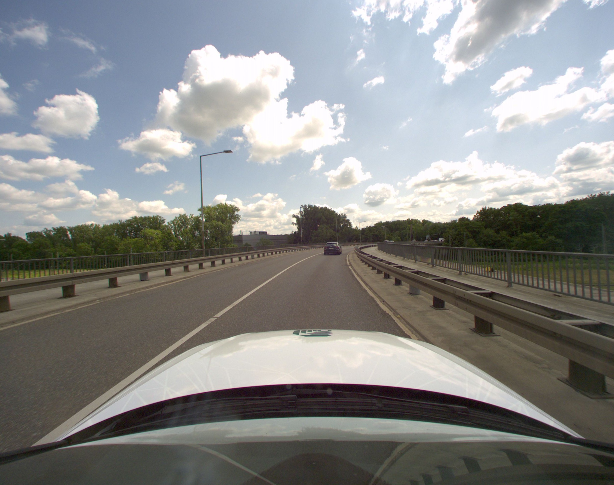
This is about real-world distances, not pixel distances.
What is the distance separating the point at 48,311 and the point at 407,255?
51.1 ft

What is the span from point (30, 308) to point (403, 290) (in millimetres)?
8991

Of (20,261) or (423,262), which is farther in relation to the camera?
(423,262)

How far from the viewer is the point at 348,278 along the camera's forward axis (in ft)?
32.2

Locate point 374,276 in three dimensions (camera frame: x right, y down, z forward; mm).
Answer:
(2690, 1337, 9396)

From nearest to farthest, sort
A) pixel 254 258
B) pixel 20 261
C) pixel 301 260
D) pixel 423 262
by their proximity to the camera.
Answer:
1. pixel 20 261
2. pixel 423 262
3. pixel 301 260
4. pixel 254 258

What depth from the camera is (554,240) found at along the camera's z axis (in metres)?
78.2

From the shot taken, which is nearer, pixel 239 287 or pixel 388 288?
pixel 388 288

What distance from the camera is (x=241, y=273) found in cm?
1159

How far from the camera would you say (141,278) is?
10.2 m

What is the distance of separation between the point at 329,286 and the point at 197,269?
843 centimetres

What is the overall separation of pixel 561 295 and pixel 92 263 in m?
15.2

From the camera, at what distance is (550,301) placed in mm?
4790

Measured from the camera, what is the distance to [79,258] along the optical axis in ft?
30.6

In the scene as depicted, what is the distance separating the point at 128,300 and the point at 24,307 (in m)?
1.87

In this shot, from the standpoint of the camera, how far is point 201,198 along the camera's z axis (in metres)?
18.8

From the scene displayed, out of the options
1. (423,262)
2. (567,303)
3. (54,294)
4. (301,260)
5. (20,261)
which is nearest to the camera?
(567,303)

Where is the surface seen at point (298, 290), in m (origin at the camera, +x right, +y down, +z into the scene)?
(-0.27, 1.48, 7.33)

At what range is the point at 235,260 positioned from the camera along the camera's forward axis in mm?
19277

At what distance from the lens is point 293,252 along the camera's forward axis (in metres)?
31.8

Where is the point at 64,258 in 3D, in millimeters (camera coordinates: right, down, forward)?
(-8988, 583, 8865)

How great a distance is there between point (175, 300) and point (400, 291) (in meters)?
6.01

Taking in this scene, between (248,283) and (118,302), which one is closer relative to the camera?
(118,302)
